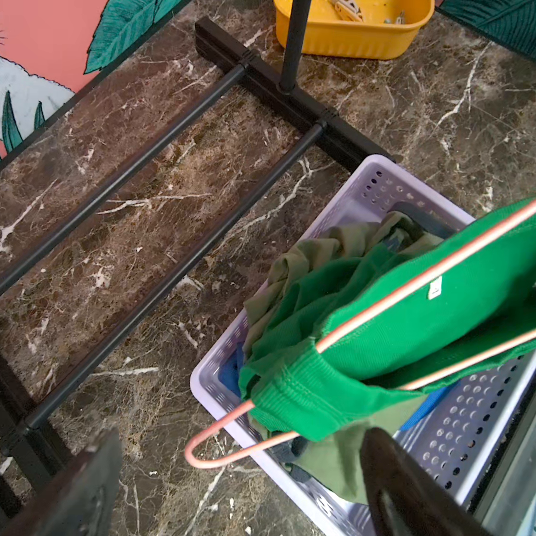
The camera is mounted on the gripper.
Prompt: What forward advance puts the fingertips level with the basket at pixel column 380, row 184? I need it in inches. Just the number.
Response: 13.3

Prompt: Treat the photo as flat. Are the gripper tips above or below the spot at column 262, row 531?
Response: Above.

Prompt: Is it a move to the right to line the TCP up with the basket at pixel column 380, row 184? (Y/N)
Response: Y.

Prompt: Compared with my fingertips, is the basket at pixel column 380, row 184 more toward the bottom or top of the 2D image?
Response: Top.

